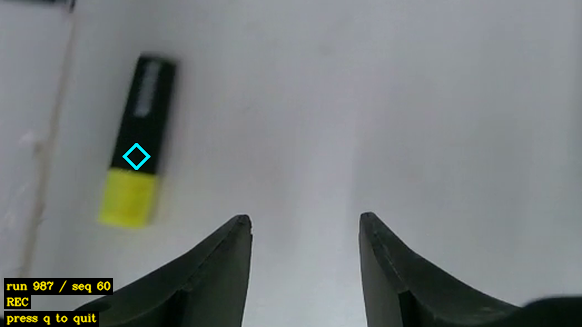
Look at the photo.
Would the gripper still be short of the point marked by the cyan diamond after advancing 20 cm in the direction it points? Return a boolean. false
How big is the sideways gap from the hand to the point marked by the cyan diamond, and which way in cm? 10.4 cm left
